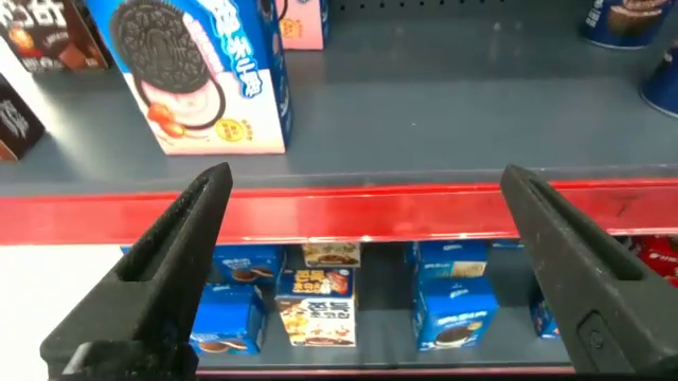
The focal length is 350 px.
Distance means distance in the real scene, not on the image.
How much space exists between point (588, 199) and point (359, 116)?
18.3 centimetres

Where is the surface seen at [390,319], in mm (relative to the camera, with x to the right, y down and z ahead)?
(80, 207, 575)

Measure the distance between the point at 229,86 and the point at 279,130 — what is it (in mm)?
46

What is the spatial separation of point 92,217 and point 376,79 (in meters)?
0.27

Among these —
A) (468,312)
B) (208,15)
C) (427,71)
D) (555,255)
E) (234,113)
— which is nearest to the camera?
(555,255)

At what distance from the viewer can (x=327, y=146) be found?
0.27m

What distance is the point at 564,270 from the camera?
3.45 inches

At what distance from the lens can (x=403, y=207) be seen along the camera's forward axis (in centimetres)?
25.0

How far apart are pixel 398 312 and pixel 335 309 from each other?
14.1 cm

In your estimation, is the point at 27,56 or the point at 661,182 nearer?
the point at 661,182

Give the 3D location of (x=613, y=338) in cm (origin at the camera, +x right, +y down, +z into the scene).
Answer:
(5.6, 3.0, 7.2)

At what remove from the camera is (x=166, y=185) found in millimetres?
255

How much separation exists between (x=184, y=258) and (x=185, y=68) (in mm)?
168

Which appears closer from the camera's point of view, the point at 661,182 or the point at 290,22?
the point at 661,182

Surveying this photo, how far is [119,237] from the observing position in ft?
0.85

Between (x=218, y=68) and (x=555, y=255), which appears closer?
(x=555, y=255)

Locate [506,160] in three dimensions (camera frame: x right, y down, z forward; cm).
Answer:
(12.2, -2.5, 25.7)

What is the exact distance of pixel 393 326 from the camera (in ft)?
1.86

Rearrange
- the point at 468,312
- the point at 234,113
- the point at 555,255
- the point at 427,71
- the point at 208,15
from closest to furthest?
the point at 555,255 < the point at 208,15 < the point at 234,113 < the point at 427,71 < the point at 468,312

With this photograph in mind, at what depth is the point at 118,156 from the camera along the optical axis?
0.900 feet

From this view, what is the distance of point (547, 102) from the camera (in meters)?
0.30

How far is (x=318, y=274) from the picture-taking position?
1.654 feet

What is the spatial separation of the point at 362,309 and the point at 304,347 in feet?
0.37
